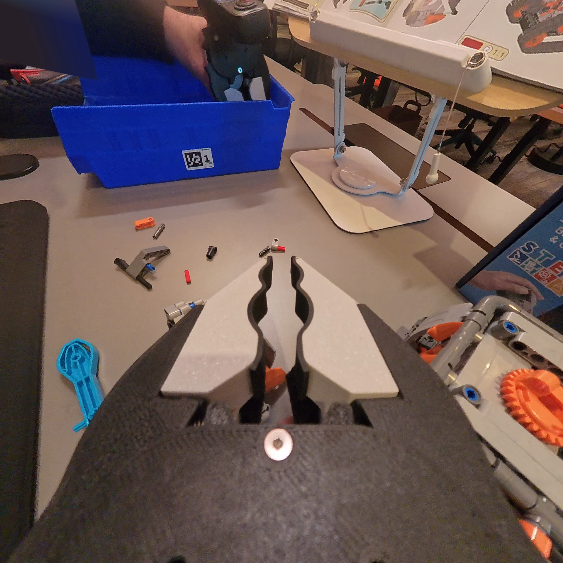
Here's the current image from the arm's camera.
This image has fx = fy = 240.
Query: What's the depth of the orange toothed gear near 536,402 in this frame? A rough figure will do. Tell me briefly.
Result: The range from the camera to the orange toothed gear near 536,402 is 4 in.
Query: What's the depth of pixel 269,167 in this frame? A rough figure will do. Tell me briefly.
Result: The range from the camera to pixel 269,167 is 16 in.
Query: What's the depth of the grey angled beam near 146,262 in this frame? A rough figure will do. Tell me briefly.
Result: The range from the camera to the grey angled beam near 146,262 is 10 in.
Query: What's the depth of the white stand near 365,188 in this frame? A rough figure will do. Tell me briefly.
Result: The range from the camera to the white stand near 365,188 is 15 in.
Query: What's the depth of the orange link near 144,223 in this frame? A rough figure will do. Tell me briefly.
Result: The range from the camera to the orange link near 144,223 is 12 in.
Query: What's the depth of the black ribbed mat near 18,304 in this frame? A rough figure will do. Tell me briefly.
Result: The range from the camera to the black ribbed mat near 18,304 is 8 in.
